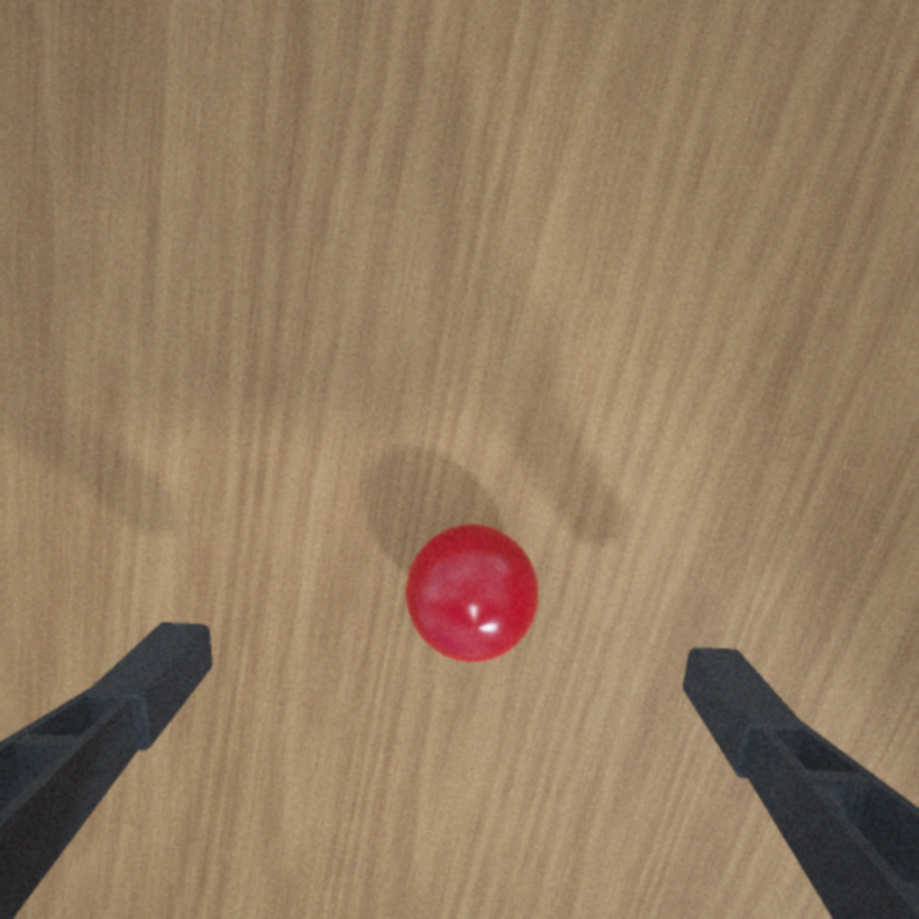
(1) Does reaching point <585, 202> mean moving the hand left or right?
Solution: Should be right.
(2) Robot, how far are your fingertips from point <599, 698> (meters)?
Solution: I estimate 0.059 m.
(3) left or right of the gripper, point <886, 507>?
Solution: Right, that's it.
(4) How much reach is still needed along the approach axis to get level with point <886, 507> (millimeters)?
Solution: Around 30 mm to go.
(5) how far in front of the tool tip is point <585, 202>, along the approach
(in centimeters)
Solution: Close to 2.9 cm.
